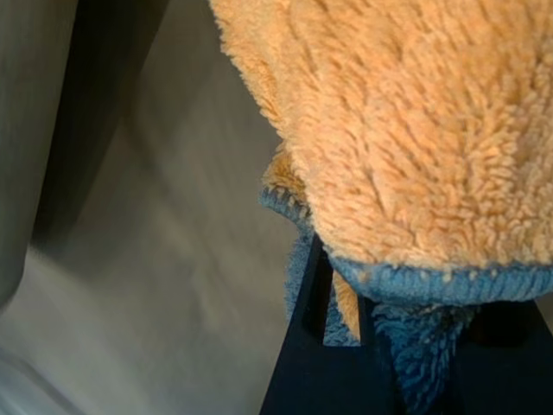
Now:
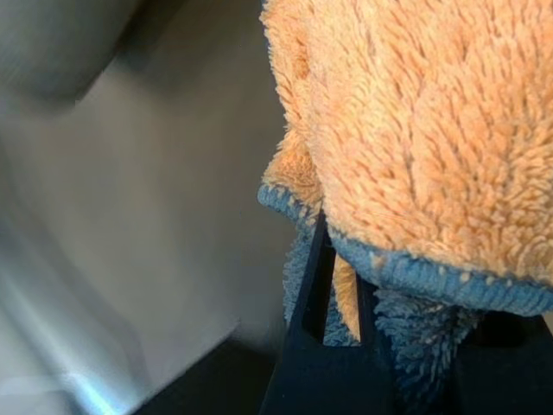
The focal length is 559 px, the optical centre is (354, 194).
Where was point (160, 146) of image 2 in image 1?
[98, 316]
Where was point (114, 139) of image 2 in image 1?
[62, 306]
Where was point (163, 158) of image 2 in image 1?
[104, 324]
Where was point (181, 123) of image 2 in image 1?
[107, 303]
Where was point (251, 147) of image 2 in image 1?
[162, 325]
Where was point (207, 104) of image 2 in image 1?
[120, 294]
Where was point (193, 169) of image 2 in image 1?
[128, 334]
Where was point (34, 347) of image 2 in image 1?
out of view
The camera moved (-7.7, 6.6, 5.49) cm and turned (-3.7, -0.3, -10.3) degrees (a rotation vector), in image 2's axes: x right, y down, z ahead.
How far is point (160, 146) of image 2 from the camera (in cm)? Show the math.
Same point in image 1: (98, 316)
Lens distortion: small
With the camera's turn undone = (98, 316) rotated by (3.7, 0.3, 10.3) degrees = (90, 232)
Shift in y = 232 - 146 = 86 px
Pixels from centre = 232 - 194 = 38 px
Depth = (focal length * move down - pixels from centre * move ahead) / shift = (559 * 6.6 - 38 * 5.49) / 86 = (3689.4 - 208.62) / 86 = 3480.78 / 86 = 40.5 cm
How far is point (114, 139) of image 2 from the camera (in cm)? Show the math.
Same point in image 1: (62, 306)
Lens distortion: small
With the camera's turn undone = (62, 306) rotated by (3.7, 0.3, 10.3) degrees = (56, 216)
Shift in y = 216 - 139 = 77 px
Pixels from centre = 216 - 194 = 22 px
Depth = (focal length * move down - pixels from centre * move ahead) / shift = (559 * 6.6 - 22 * 5.49) / 77 = (3689.4 - 120.78) / 77 = 3568.62 / 77 = 46.3 cm
